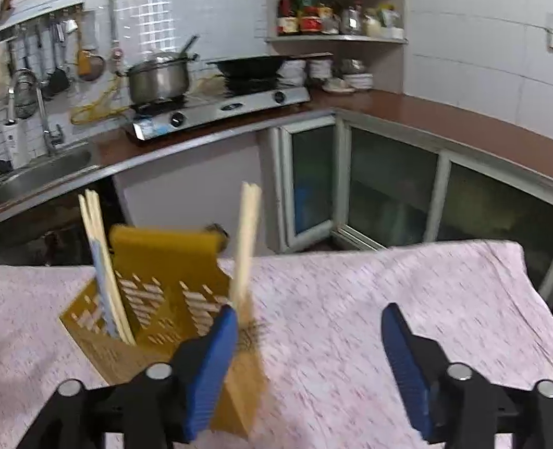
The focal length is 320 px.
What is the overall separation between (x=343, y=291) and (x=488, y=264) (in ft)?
0.76

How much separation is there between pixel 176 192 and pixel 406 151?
0.86m

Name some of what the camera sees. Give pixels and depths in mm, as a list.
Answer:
- holder [161, 300]: 282 mm

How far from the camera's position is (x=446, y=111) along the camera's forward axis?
125.3 cm

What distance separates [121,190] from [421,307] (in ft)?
3.05

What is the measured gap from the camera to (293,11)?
146.0 centimetres

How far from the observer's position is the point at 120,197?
3.129 ft

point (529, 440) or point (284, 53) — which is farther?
point (284, 53)

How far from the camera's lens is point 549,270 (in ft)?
2.36

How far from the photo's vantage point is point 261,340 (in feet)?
1.15

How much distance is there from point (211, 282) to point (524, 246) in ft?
3.37

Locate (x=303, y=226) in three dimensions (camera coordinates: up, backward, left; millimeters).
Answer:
(-11, -1518, -128)

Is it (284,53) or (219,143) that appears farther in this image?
(284,53)

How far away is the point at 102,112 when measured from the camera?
4.114ft

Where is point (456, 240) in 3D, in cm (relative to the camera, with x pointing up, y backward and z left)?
(-6.1, -105.4, -66.2)

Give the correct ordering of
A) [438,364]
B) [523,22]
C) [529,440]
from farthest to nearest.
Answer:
[523,22], [438,364], [529,440]

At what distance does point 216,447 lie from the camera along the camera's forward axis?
24.1cm

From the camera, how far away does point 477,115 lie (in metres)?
1.22
